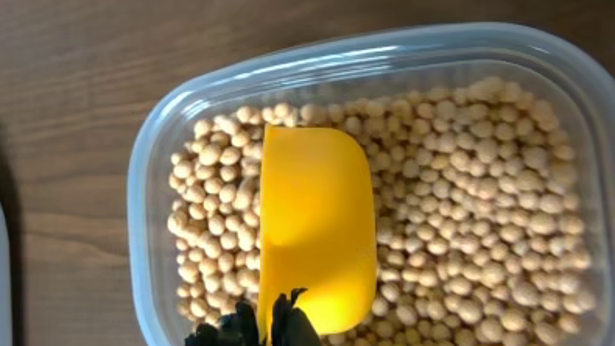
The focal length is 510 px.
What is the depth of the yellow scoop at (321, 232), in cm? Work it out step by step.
Actual size ~ 3.1 cm
Edges: (262, 231), (374, 234)
Size in pixels = sqrt((374 - 262)**2 + (234 - 231)**2) = 112 px
Depth = focal length * actual size / size in pixels = 510 * 3.1 / 112 = 14.1 cm
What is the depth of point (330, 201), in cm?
13.1
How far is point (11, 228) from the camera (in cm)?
32.2
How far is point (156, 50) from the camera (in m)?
0.28
